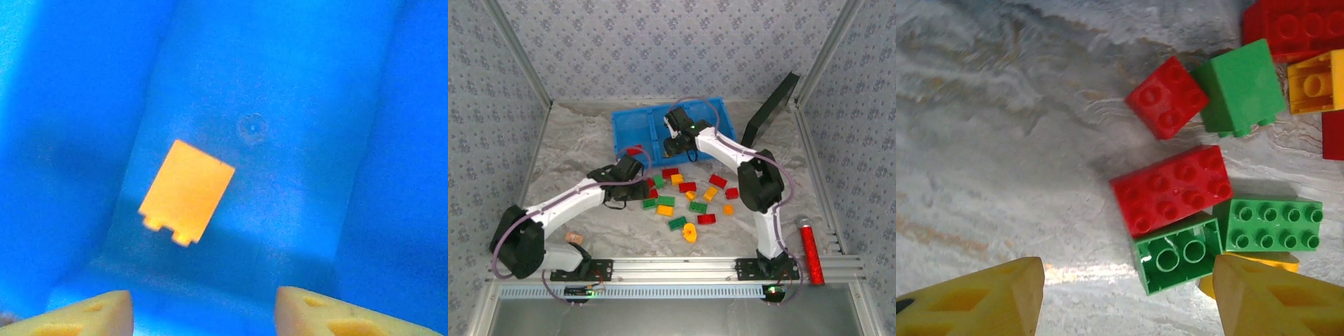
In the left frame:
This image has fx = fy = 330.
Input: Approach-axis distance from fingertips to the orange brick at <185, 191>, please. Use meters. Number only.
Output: 0.063
